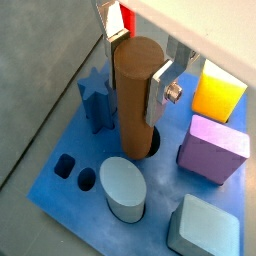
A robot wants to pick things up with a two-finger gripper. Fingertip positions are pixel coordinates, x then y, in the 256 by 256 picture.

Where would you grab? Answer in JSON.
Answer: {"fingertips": [[85, 188], [162, 212]]}

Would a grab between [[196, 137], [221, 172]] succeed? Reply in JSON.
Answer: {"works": false, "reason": "too_narrow"}

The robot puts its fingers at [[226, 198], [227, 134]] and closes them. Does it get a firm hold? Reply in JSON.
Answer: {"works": true}

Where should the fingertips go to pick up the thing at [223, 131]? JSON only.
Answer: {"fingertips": [[168, 144], [248, 168]]}

